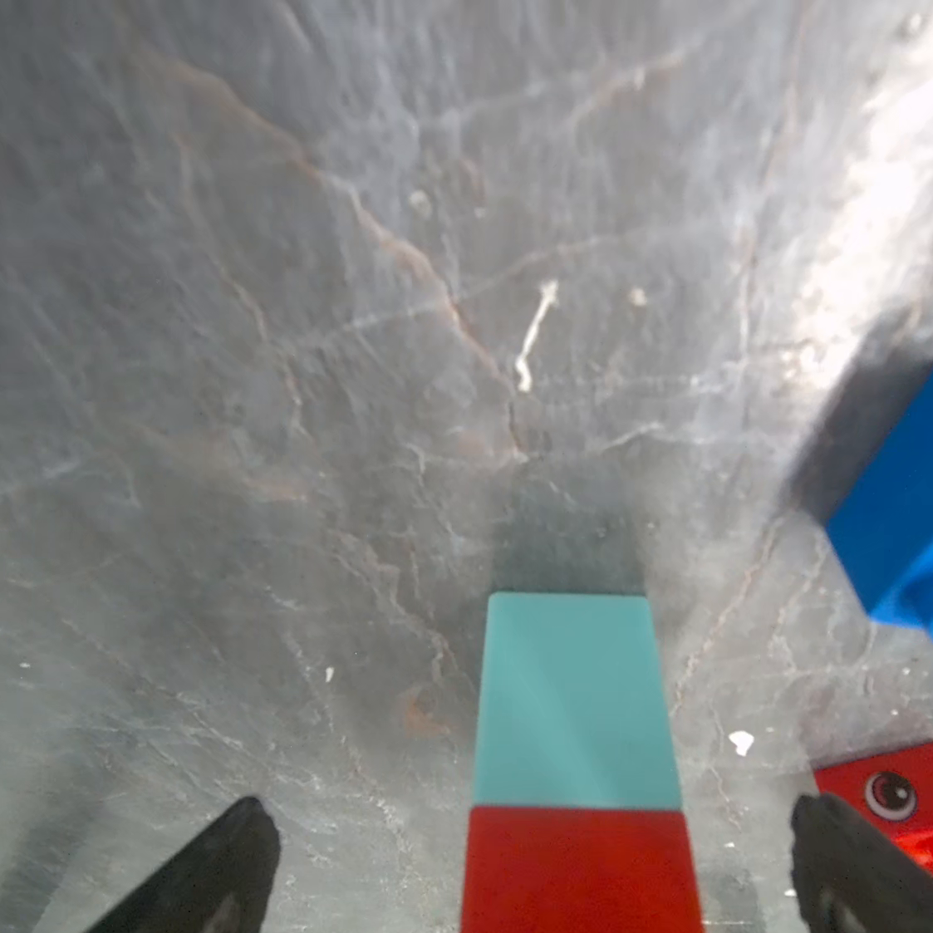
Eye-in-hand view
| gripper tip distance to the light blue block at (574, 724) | 0.019m |
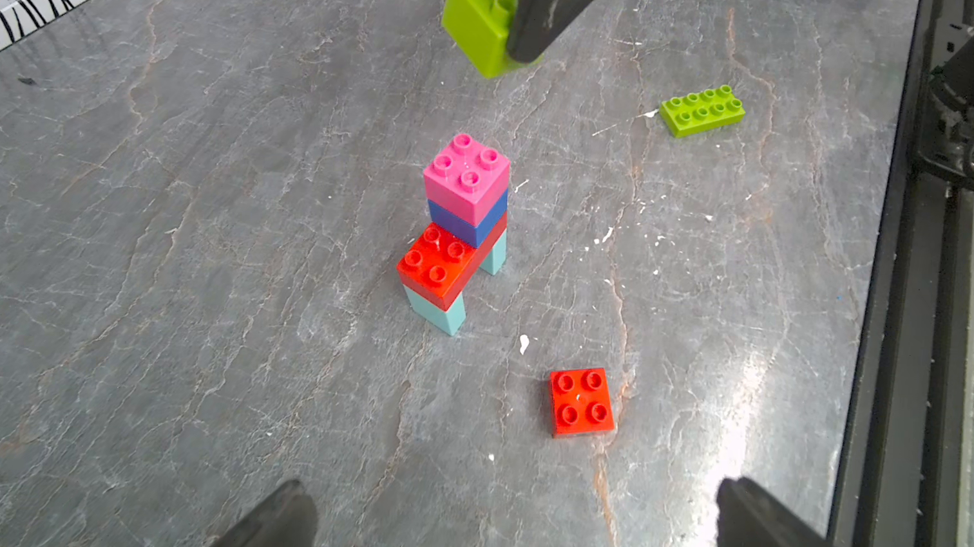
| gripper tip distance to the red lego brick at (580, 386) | 0.154m |
